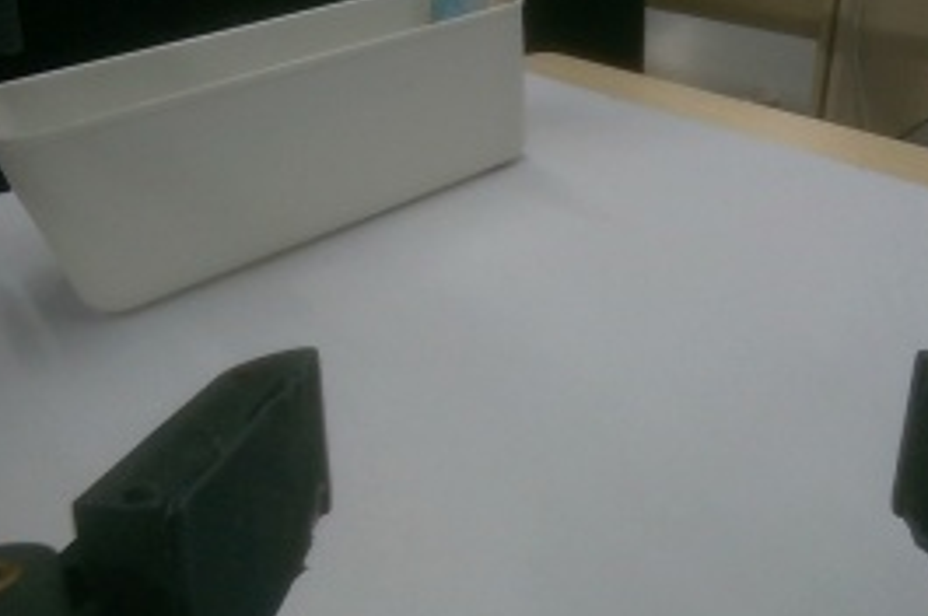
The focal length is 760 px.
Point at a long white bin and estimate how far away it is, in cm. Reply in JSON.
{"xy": [194, 152], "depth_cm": 34.9}
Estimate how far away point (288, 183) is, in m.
0.384
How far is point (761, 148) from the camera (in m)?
0.466
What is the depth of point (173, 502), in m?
0.064
